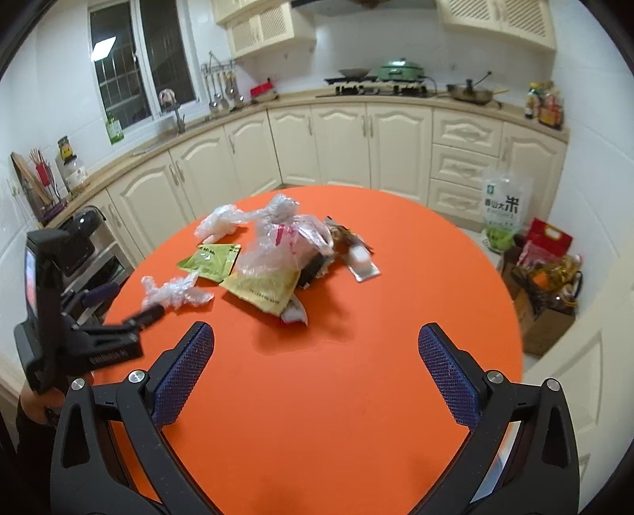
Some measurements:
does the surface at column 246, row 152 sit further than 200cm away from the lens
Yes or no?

no

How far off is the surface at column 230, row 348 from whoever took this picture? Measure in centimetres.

approximately 22.7cm

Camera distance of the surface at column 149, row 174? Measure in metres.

approximately 1.090m

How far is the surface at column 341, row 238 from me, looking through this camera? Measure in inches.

approximately 11.8in

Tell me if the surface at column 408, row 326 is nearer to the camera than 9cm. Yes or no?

no

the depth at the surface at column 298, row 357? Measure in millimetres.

approximately 212mm

